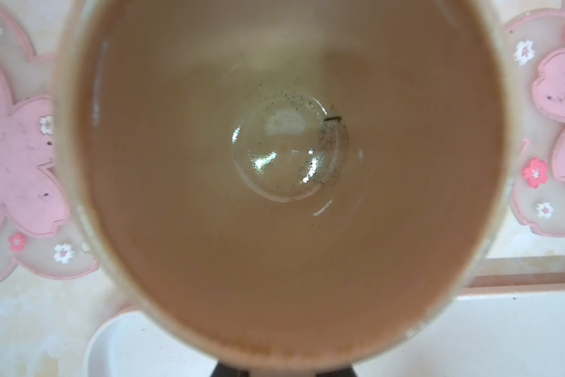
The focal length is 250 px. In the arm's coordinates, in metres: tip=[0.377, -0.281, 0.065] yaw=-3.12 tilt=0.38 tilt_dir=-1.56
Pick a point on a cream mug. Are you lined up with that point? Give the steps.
Cream mug: at (287, 143)
Going straight down, the gripper lands at: (281, 259)
Gap right in the image ~ 0.003 m
Gap up in the image ~ 0.063 m
Image right, in the arm's axes = (cos(yaw), sin(yaw)) = (cos(-3.12), sin(-3.12)) = (-1.000, -0.022)
Image up, in the arm's axes = (-sin(yaw), cos(yaw)) = (0.022, -1.000)
Move = gap right * image right + gap up * image up = 0.003 * (-1.000, -0.022) + 0.063 * (0.022, -1.000) = (-0.002, -0.063) m
Goal = tip + move = (0.377, -0.281) + (-0.002, -0.063) = (0.375, -0.344) m
Distance to move = sqrt((-0.002)**2 + (-0.063)**2) = 0.063 m
Lined up (within 0.02 m)? 0.063 >= 0.02, so no
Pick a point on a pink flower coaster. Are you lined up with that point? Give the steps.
Pink flower coaster: at (560, 89)
Going straight down, the gripper lands at: (281, 259)
Gap right in the image ~ 0.156 m
Gap up in the image ~ 0.091 m
Image right, in the arm's axes = (cos(yaw), sin(yaw)) = (cos(-3.12), sin(-3.12)) = (-1.000, -0.022)
Image up, in the arm's axes = (-sin(yaw), cos(yaw)) = (0.022, -1.000)
Move = gap right * image right + gap up * image up = 0.156 * (-1.000, -0.022) + 0.091 * (0.022, -1.000) = (-0.154, -0.094) m
Goal = tip + move = (0.377, -0.281) + (-0.154, -0.094) = (0.223, -0.375) m
Distance to move = sqrt((-0.154)**2 + (-0.094)**2) = 0.180 m
Lined up (within 0.02 m)? 0.180 >= 0.02, so no
